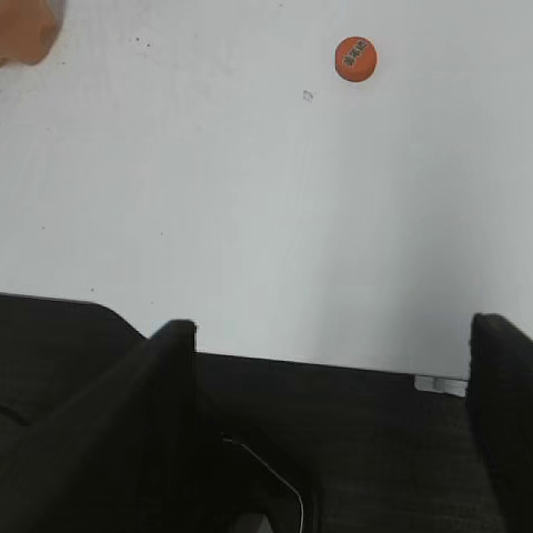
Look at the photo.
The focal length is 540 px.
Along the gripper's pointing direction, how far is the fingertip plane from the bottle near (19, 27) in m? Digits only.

0.294

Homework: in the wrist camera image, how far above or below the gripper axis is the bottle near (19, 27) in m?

up by 0.055

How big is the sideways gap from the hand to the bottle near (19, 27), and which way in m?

left by 0.202

